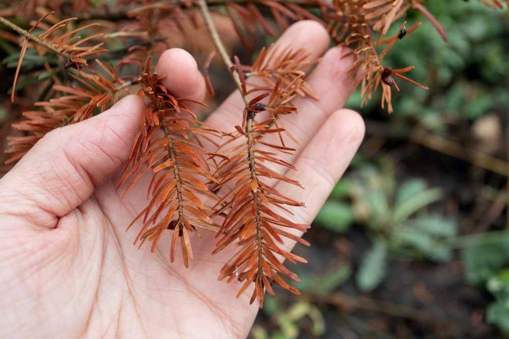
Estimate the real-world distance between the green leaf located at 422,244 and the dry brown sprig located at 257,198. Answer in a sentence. They're about 25.5 centimeters apart.
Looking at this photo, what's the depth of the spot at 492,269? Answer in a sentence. That's 43.5 centimeters.
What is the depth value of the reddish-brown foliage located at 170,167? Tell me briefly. Roughly 23.4 centimeters from the viewpoint.
